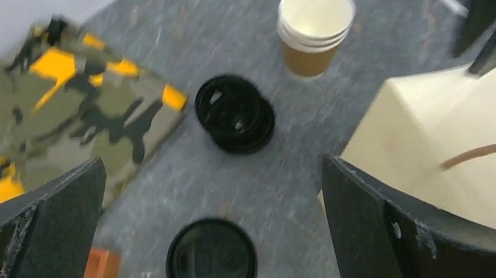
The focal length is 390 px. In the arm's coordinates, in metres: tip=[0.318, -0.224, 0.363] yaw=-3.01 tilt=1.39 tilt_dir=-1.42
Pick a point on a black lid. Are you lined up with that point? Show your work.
Black lid: at (211, 259)
Where the gripper would land, going straight down: (242, 266)
Offset right in the picture ≈ -0.028 m
Offset up in the picture ≈ 0.006 m
Picture right, in the arm's axes = (cos(yaw), sin(yaw)) = (cos(-3.01), sin(-3.01)) = (-0.991, -0.131)
Picture up, in the arm's axes = (-sin(yaw), cos(yaw)) = (0.131, -0.991)
Move = offset right × picture right + offset up × picture up = -0.028 × (-0.991, -0.131) + 0.006 × (0.131, -0.991) = (0.029, -0.002) m
New position = tip + move = (0.318, -0.224) + (0.029, -0.002) = (0.347, -0.226) m
Length of the move = √(0.029² + (-0.002)²) = 0.029 m
Lined up (within 0.02 m)? 0.029 ≥ 0.02, so no
